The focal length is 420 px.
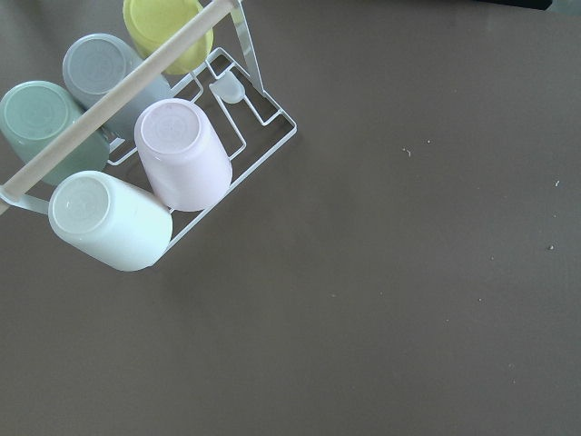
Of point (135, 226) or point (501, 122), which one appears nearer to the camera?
point (135, 226)

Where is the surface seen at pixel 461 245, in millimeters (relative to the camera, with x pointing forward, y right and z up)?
(456, 184, -27)

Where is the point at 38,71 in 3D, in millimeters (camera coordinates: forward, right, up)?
(489, -294, 174)

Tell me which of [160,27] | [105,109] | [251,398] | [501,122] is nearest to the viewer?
[105,109]

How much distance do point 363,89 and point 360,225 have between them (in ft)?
0.51

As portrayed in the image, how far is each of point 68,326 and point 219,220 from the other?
0.648 feet

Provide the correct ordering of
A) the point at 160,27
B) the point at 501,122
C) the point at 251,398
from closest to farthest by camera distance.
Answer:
1. the point at 160,27
2. the point at 251,398
3. the point at 501,122

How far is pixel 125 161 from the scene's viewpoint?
1.549 ft

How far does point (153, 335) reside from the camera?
45.1cm

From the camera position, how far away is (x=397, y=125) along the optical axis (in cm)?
47.4

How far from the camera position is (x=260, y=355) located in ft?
1.46

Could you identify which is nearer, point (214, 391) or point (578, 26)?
point (214, 391)

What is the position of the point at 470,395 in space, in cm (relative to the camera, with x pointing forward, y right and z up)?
(43.7, 18.6, -18.2)

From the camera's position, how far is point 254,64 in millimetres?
408

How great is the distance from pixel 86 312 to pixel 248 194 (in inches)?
8.50

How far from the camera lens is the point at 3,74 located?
1.608 feet

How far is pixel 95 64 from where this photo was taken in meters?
0.32

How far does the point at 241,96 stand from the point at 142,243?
0.14 meters

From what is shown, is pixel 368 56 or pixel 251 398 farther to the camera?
pixel 368 56

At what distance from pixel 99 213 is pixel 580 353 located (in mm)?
485

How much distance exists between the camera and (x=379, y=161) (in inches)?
18.48

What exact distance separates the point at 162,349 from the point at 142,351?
0.070 ft

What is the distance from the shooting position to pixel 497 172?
465 millimetres
